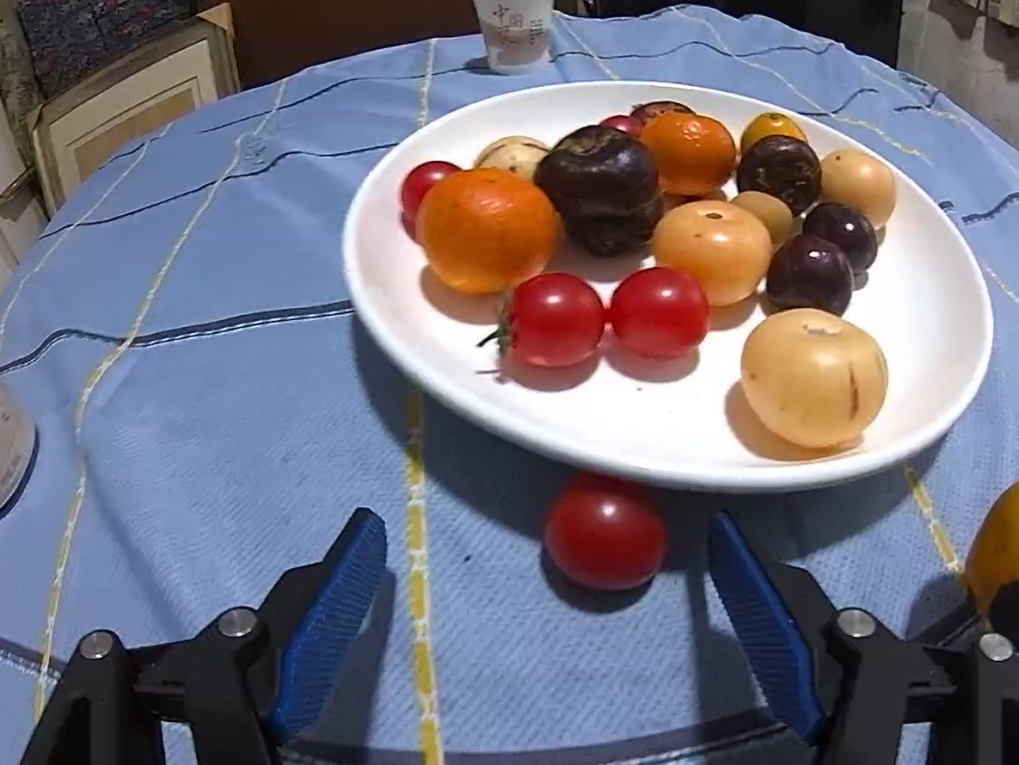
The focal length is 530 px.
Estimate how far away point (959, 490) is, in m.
0.136
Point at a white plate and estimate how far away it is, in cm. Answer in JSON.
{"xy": [660, 422], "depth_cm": 15.2}
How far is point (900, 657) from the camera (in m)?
0.061
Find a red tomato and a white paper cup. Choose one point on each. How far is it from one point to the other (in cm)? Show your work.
Red tomato: at (603, 535), depth ≈ 11.5 cm
White paper cup: at (512, 7), depth ≈ 34.9 cm
Gap in the image plane ≈ 34.0 cm
Depth gap = 34.9 − 11.5 = 23.4 cm
Distance = √(gap in the image plane² + depth gap²) = √(34.0² + 23.4²) = 41.3 cm
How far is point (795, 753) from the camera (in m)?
0.096
